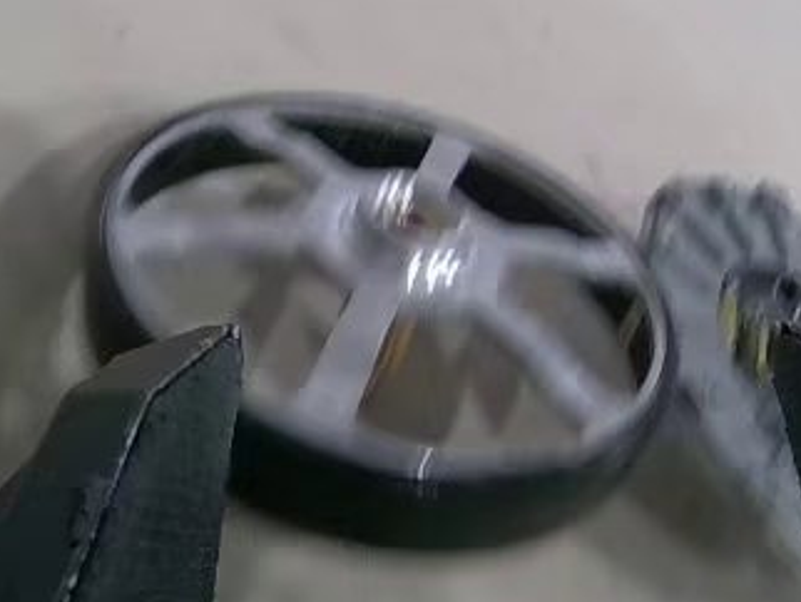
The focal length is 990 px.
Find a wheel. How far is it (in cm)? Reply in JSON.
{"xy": [503, 294], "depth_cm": 14.0}
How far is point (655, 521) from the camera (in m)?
0.168
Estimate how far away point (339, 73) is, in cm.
19.5
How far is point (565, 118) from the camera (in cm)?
23.8
